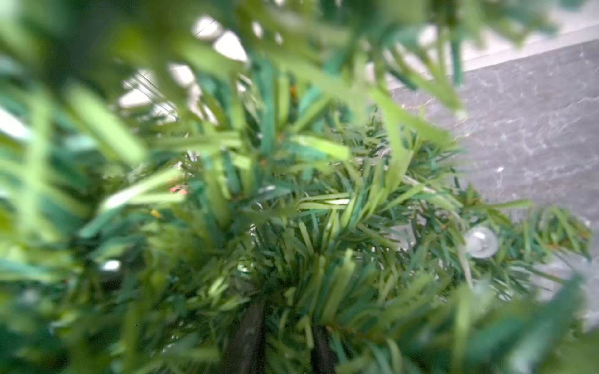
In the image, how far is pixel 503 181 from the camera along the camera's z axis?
0.813 feet

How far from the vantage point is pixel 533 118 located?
25.5 centimetres

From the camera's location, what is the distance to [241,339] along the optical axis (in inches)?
2.68

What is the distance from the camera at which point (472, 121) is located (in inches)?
11.45

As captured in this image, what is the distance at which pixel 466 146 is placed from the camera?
0.283 metres

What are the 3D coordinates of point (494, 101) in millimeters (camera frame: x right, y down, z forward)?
(281, -109, 285)

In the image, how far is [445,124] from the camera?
0.308 m

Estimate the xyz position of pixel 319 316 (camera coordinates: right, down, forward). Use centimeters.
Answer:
(1.2, 4.7, 8.2)

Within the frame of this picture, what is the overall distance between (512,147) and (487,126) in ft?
0.130

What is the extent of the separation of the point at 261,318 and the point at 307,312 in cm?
1.9

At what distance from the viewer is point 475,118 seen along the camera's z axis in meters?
0.290

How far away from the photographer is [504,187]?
245mm

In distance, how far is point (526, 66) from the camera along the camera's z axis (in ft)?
0.924

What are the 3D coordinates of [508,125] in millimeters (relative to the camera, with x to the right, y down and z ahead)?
(280, -73, 266)
